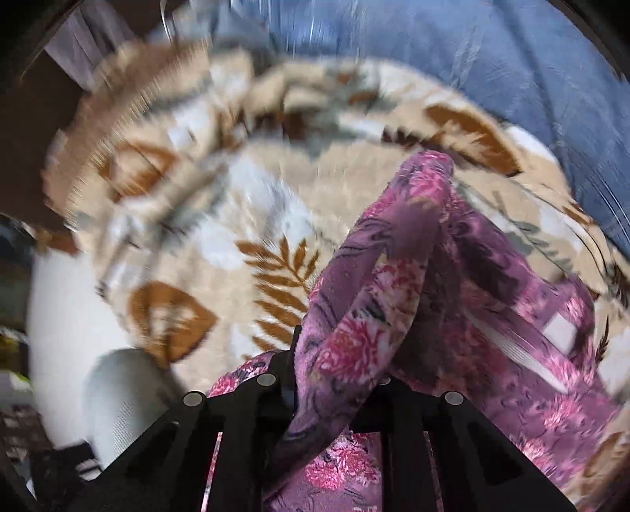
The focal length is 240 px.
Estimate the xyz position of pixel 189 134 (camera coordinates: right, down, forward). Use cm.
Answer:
(-15.3, -16.0, 22.4)

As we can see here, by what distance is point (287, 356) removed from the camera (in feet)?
0.292

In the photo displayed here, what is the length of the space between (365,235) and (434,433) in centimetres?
7.5

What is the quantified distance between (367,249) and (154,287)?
0.760 ft

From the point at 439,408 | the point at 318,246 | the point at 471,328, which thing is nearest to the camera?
the point at 439,408

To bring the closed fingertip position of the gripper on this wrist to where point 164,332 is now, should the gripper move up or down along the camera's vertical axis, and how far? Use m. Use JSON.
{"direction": "down", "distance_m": 0.030}

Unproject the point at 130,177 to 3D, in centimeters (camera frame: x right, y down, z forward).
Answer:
(-24.2, -11.7, 22.4)

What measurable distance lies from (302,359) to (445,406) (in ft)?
0.168

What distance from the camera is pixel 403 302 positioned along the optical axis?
0.243ft

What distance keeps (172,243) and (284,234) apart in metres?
0.128

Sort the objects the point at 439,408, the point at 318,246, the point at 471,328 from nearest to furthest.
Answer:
the point at 439,408
the point at 471,328
the point at 318,246

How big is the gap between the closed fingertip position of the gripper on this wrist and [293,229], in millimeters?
99

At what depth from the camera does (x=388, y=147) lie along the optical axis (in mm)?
197

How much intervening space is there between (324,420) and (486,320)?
127 millimetres

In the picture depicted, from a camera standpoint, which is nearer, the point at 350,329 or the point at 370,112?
the point at 350,329

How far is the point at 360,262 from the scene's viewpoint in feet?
0.272

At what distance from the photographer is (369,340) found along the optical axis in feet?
0.227

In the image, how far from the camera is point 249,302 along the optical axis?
198 mm

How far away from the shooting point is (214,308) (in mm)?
205

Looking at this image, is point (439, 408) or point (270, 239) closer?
point (439, 408)

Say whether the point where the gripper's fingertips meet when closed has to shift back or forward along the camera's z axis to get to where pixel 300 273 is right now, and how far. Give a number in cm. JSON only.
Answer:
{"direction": "forward", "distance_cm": 6.2}

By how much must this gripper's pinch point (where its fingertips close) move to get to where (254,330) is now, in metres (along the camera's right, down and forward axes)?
(-0.055, 0.015, 0.065)

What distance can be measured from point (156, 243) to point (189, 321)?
9.8 centimetres

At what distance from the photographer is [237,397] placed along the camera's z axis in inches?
2.62

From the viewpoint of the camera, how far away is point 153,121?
8.63 inches

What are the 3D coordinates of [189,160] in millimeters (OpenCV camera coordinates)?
(-146, -122, 224)

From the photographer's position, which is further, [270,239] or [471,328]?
[270,239]
